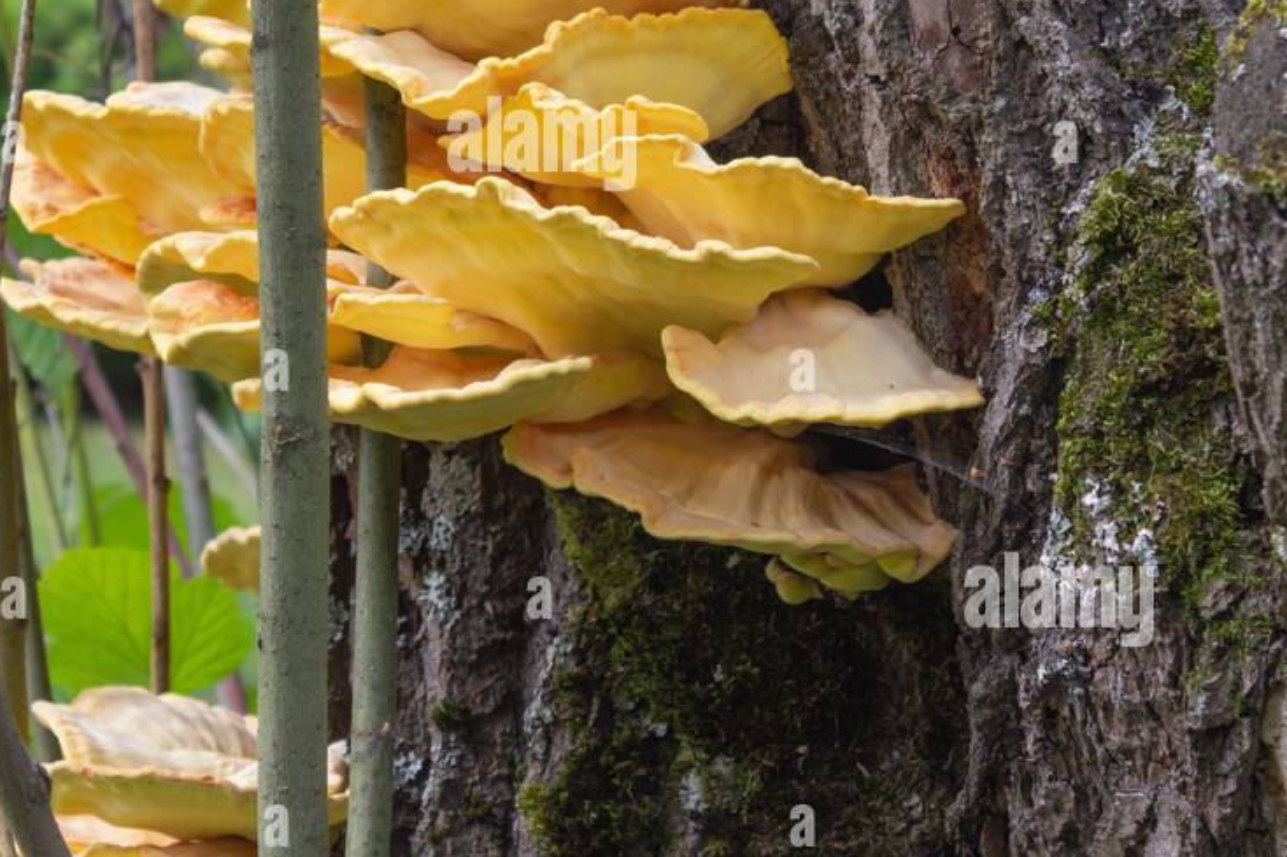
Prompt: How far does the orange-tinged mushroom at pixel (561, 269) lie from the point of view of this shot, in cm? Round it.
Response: 89cm from the camera.

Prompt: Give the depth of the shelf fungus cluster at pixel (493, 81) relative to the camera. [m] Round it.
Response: Maybe 0.91m.

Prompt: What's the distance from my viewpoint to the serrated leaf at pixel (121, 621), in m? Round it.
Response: The camera is 1.07m from the serrated leaf at pixel (121, 621).

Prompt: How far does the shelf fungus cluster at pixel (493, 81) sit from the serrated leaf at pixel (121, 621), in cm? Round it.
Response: It comes to 27cm.

